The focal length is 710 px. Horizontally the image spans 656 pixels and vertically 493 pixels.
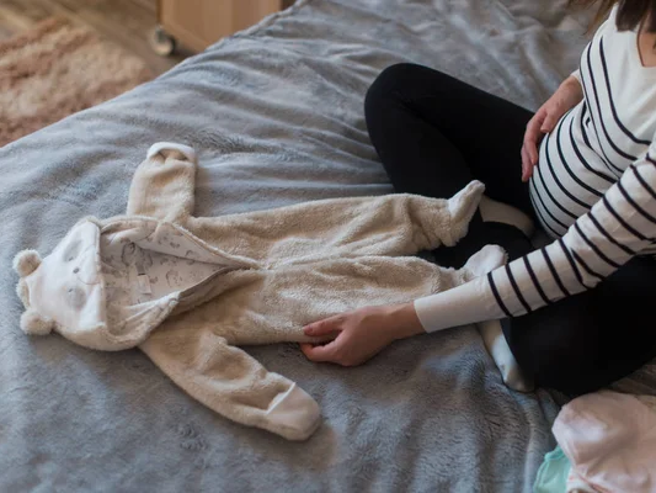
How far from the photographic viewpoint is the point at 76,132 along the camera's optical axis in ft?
3.86

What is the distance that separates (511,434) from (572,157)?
38 centimetres

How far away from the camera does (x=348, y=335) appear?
0.90 metres

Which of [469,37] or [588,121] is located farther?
[469,37]

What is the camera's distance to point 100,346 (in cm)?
86

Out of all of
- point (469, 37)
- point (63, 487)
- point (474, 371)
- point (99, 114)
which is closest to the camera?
point (63, 487)

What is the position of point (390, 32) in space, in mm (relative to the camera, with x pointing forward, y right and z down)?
(1473, 130, -441)

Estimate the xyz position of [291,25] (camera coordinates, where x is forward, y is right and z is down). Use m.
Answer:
(1.46, -0.08, -0.45)

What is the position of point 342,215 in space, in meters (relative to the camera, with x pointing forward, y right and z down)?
(1.07, 0.02, -0.05)

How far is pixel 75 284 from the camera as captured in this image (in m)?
0.89

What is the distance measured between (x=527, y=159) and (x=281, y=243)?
39 centimetres

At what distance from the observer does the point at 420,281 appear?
0.99 meters

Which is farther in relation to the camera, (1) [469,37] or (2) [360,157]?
(1) [469,37]

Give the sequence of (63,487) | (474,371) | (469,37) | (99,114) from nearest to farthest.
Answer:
(63,487) < (474,371) < (99,114) < (469,37)

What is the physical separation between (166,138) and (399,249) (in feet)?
1.44

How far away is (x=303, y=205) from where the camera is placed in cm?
107

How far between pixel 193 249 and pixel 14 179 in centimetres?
33

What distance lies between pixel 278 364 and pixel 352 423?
123 millimetres

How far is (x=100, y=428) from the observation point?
812 mm

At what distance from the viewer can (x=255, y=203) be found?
1.10 meters

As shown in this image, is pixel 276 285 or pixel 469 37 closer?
pixel 276 285

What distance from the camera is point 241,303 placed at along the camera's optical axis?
938mm

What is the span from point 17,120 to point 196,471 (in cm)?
127
